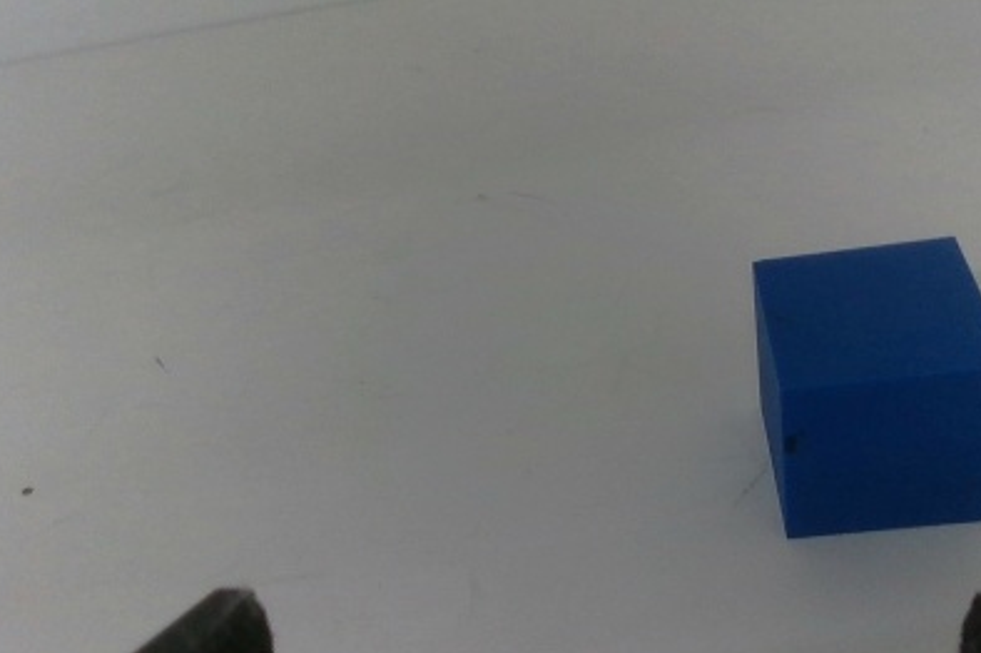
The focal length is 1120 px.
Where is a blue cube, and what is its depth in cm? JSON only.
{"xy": [880, 385], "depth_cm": 24.6}
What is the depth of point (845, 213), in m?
0.387
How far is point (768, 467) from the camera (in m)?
0.302
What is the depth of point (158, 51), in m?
0.599
